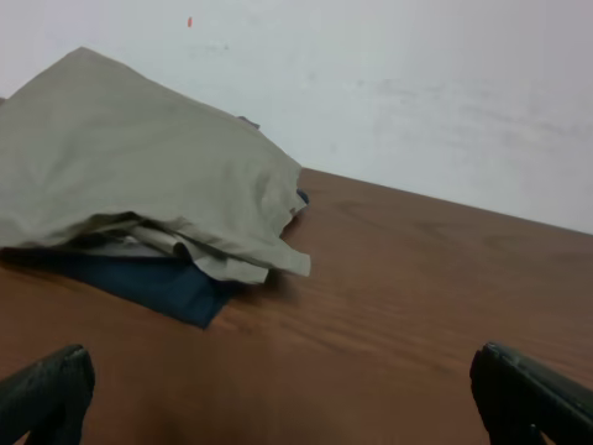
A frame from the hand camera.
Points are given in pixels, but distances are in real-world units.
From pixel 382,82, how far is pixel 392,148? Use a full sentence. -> Pixel 392,148 lies at a distance from pixel 382,82 of about 99 millimetres.
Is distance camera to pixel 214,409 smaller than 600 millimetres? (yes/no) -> Yes.
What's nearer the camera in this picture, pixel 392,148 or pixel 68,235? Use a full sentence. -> In the depth comparison of pixel 392,148 and pixel 68,235, the closer one is pixel 68,235.
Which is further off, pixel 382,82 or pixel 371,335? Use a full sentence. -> Measured from the camera, the farther of pixel 382,82 and pixel 371,335 is pixel 382,82.
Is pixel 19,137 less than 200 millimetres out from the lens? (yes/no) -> No.
